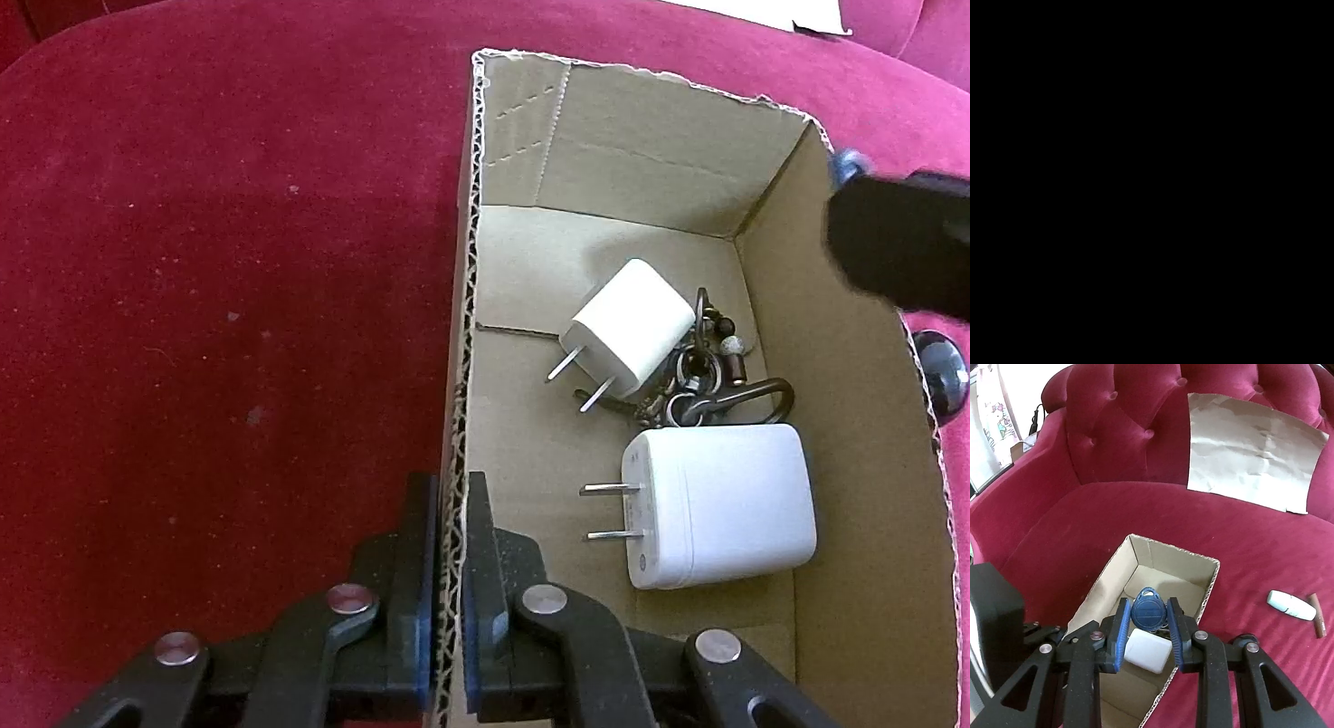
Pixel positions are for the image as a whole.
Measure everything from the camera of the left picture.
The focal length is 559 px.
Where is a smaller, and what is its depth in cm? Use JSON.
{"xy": [625, 331], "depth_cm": 15.1}
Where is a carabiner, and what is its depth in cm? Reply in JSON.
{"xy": [708, 383], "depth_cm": 15.7}
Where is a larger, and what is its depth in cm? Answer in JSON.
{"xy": [718, 506], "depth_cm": 12.6}
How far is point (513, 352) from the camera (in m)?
0.175
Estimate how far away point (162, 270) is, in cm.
19.2
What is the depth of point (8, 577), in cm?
13.1
